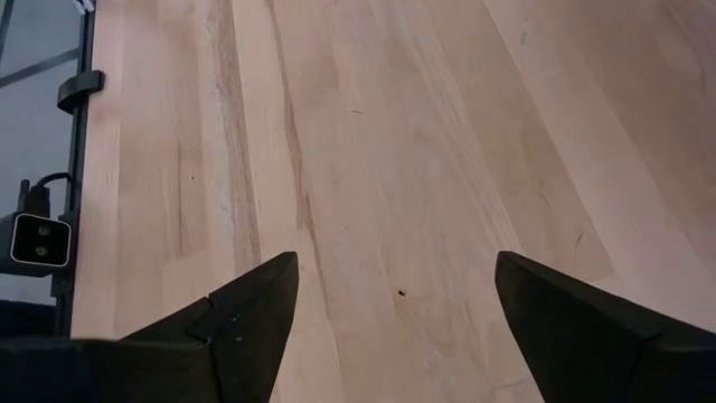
1. camera to pixel (561, 215) distance pls
0.244 meters.
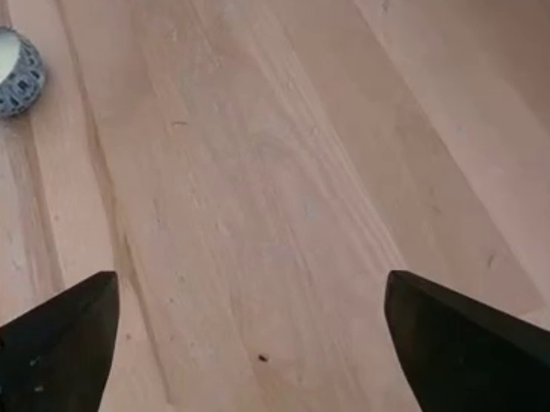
2. camera to pixel (94, 222) distance pls
0.297 meters.
